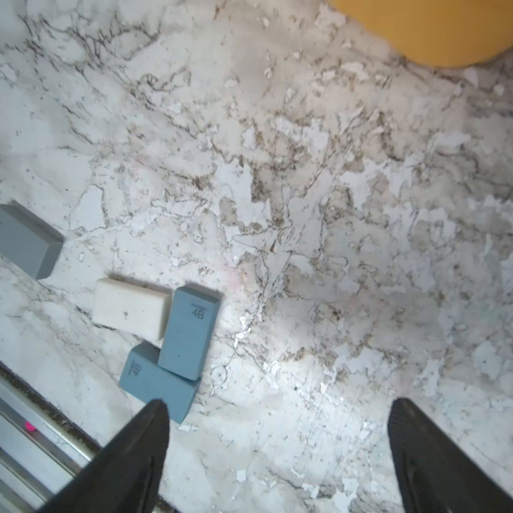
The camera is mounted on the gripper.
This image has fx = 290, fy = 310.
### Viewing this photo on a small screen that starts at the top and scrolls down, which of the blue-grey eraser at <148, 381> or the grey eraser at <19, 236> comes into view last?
the blue-grey eraser

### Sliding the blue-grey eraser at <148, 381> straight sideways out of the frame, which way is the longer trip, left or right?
right

